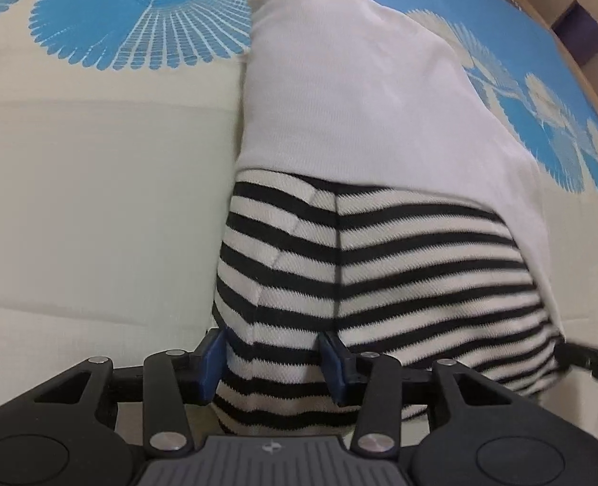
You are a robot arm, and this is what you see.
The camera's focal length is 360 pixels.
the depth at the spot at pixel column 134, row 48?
250 millimeters
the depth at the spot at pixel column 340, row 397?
103 millimeters
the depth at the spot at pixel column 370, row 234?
164 millimeters
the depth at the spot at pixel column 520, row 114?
461 millimeters
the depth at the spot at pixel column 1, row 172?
178 millimeters
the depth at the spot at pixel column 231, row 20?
302 millimeters
